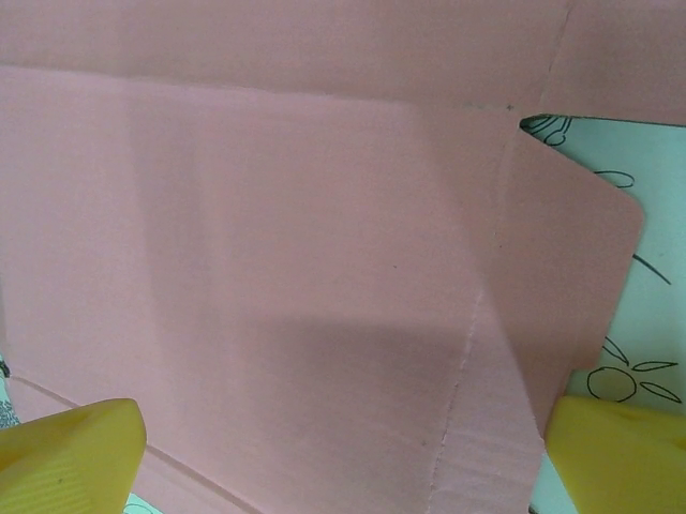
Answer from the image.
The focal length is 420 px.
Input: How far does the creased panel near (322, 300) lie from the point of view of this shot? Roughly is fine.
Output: approx. 11 cm
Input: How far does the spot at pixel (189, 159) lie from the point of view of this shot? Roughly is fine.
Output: approx. 13 cm
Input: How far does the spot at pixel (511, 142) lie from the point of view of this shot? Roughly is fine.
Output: approx. 9 cm
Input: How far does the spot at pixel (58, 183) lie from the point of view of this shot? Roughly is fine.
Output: approx. 16 cm
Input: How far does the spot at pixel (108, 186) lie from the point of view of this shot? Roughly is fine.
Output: approx. 14 cm
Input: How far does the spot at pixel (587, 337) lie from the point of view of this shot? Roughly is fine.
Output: approx. 8 cm
